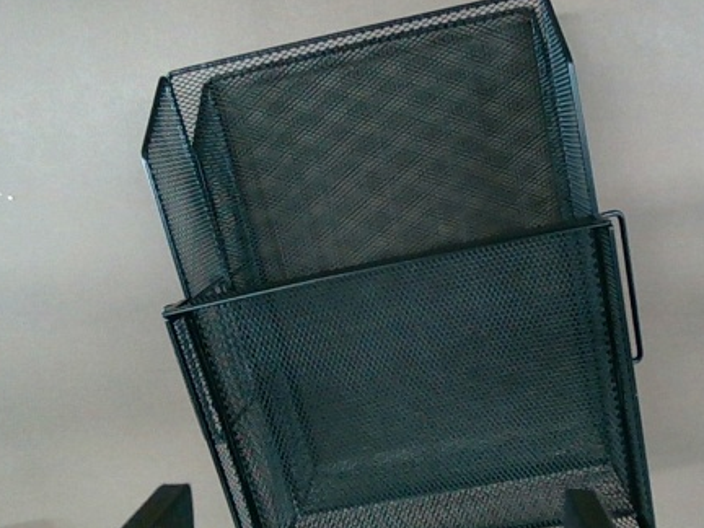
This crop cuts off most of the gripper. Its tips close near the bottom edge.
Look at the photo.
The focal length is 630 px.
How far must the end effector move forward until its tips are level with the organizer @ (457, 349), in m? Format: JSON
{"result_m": 0.332}
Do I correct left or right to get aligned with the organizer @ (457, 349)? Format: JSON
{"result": "right"}
